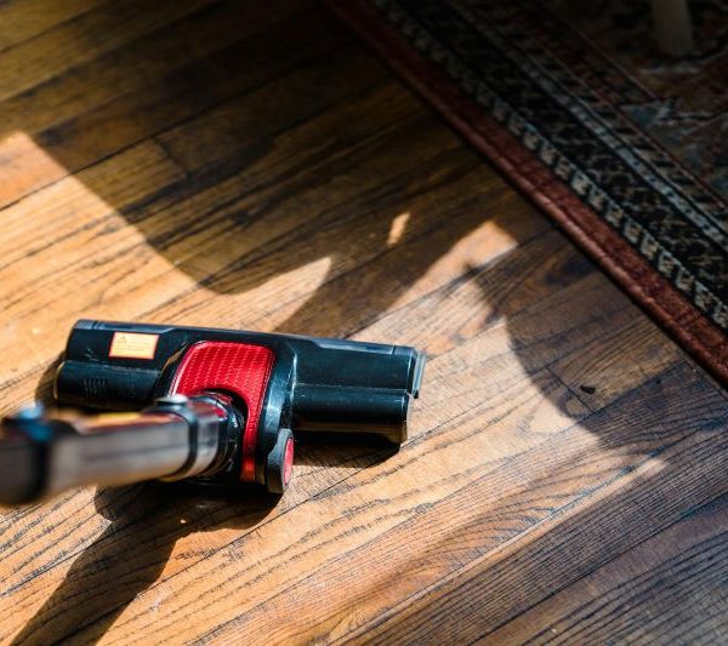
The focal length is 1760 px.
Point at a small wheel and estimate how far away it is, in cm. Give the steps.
Location: (280, 462)
Endpoints: (274, 492), (286, 428)
Size in the image = √((286 − 274)² + (492 − 428)²) = 65 px
Physical size ≈ 4.4 cm
Distance from the camera = focal length × physical size ÷ size in the image = 1760 × 4.4 ÷ 65 = 119.1 cm
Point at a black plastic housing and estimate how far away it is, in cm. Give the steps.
Location: (288, 393)
Endpoints: (62, 364), (415, 393)
Size in the image = √((415 − 62)² + (393 − 364)²) = 354 px
Physical size ≈ 24.7 cm
Distance from the camera = focal length × physical size ÷ size in the image = 1760 × 24.7 ÷ 354 = 122.8 cm
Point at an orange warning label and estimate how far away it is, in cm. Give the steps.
Location: (134, 346)
Endpoints: (111, 347), (155, 344)
Size in the image = √((155 − 111)² + (347 − 344)²) = 44 px
Physical size ≈ 3.2 cm
Distance from the camera = focal length × physical size ÷ size in the image = 1760 × 3.2 ÷ 44 = 128.0 cm
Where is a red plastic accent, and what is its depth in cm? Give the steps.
Location: (229, 378)
Endpoints: (205, 341), (291, 458)
Size in the image = √((291 − 205)² + (458 − 341)²) = 145 px
Physical size ≈ 10.0 cm
Distance from the camera = focal length × physical size ÷ size in the image = 1760 × 10.0 ÷ 145 = 121.4 cm
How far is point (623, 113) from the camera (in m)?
1.42
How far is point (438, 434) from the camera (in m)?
1.25
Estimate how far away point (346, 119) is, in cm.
145.1
